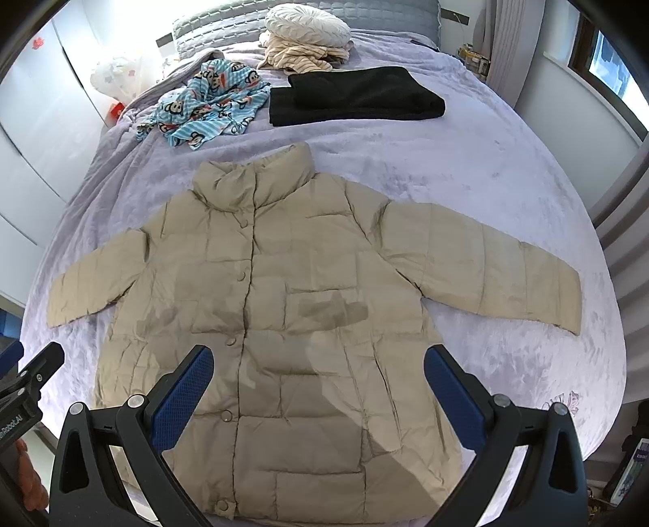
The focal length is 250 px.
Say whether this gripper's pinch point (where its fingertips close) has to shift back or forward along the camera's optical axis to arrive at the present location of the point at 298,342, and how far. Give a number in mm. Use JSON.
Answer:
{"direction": "forward", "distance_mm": 184}

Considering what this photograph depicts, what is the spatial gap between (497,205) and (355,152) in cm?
32.6

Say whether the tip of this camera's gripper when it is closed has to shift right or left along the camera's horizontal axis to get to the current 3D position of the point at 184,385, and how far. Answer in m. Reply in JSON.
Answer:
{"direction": "left", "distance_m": 0.051}

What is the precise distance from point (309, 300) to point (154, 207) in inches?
17.45

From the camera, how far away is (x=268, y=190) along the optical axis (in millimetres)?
411

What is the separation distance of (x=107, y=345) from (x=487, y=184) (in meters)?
0.829

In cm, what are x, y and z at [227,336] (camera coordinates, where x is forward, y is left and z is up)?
(32.2, 12.4, -7.7)

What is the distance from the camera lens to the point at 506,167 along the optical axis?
1.471ft

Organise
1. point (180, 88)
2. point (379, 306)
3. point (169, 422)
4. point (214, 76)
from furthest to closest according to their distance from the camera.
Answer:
point (180, 88)
point (214, 76)
point (379, 306)
point (169, 422)

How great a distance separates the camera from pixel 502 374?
0.277m

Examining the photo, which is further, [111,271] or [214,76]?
[214,76]

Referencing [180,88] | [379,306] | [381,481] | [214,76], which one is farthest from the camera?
[180,88]

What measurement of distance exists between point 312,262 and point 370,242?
0.301ft

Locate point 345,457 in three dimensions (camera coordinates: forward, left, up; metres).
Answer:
(0.234, -0.032, -0.205)

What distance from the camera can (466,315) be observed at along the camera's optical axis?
0.328m

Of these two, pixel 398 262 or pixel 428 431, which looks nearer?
pixel 428 431

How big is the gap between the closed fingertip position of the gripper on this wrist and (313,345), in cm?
18.7

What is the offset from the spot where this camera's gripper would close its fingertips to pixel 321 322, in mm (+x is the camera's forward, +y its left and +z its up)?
(196, -4, -18)

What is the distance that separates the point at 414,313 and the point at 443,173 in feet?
1.094

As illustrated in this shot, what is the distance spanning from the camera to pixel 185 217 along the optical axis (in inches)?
15.90

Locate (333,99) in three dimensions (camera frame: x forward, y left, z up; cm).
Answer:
(53.4, -4.0, 47.5)

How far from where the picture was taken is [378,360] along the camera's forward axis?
0.293 meters

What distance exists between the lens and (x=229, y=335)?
0.324 m

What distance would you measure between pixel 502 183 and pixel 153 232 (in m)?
0.744

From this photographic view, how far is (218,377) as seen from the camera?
293 millimetres

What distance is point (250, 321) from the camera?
0.333 metres

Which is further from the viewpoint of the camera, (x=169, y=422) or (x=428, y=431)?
(x=428, y=431)
